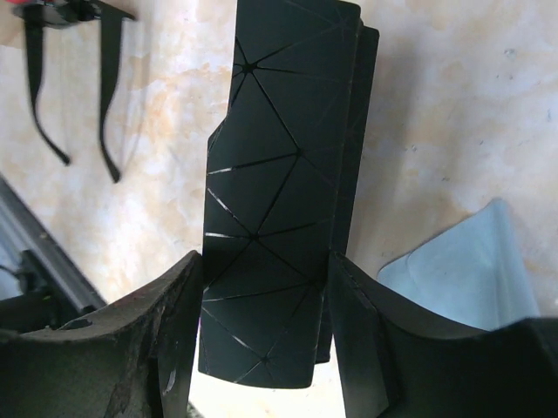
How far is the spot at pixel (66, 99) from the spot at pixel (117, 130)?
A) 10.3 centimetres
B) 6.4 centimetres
A) 10.3 centimetres
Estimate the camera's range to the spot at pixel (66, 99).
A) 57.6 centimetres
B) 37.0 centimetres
B) 37.0 centimetres
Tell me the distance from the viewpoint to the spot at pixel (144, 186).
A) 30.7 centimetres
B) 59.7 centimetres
A) 30.7 centimetres
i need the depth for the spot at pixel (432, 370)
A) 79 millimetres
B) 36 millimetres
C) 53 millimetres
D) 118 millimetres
C) 53 millimetres
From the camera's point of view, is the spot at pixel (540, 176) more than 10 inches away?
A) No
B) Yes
A) No
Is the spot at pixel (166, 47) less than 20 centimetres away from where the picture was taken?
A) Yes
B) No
B) No
